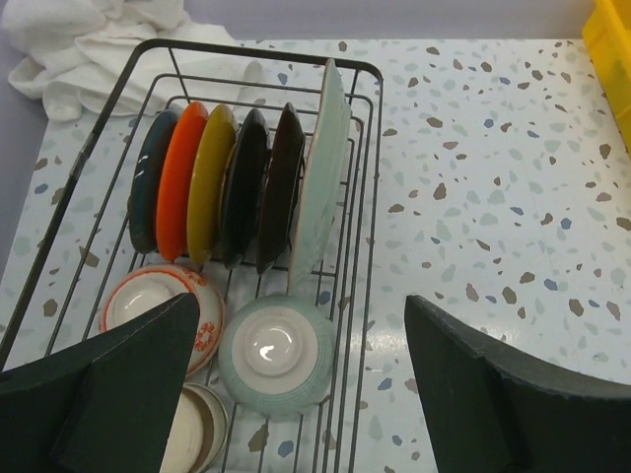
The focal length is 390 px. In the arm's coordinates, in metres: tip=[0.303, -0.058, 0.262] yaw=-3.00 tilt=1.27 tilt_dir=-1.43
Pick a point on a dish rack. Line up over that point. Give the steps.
Dish rack: at (312, 442)
Going straight down, the gripper lands at: (306, 361)
Gap right in the picture ≈ 0.005 m
Gap up in the picture ≈ -0.063 m
Picture right, in the arm's axes = (cos(yaw), sin(yaw)) = (cos(-3.00), sin(-3.00)) = (-0.990, -0.141)
Picture up, in the arm's axes = (-sin(yaw), cos(yaw)) = (0.141, -0.990)
Move = gap right * picture right + gap up * picture up = 0.005 * (-0.990, -0.141) + (-0.063) * (0.141, -0.990) = (-0.014, 0.062) m
New position = tip + move = (0.303, -0.058) + (-0.014, 0.062) = (0.289, 0.004) m
Distance to move = sqrt((-0.014)^2 + 0.062^2) = 0.064 m
Lined up already (within 0.02 m)? 0.064 >= 0.02, so no
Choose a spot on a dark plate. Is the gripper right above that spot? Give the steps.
Dark plate: at (283, 171)
Going straight down, the gripper lands at: (306, 361)
Gap right in the picture ≈ -0.019 m
Gap up in the picture ≈ 0.129 m
Picture right, in the arm's axes = (cos(yaw), sin(yaw)) = (cos(-3.00), sin(-3.00)) = (-0.990, -0.141)
Picture up, in the arm's axes = (-sin(yaw), cos(yaw)) = (0.141, -0.990)
Move = gap right * picture right + gap up * picture up = -0.019 * (-0.990, -0.141) + 0.129 * (0.141, -0.990) = (0.037, -0.125) m
New position = tip + move = (0.303, -0.058) + (0.037, -0.125) = (0.340, -0.183) m
Distance to move = sqrt(0.037^2 + (-0.125)^2) = 0.130 m
Lined up (within 0.02 m)? 0.130 >= 0.02, so no
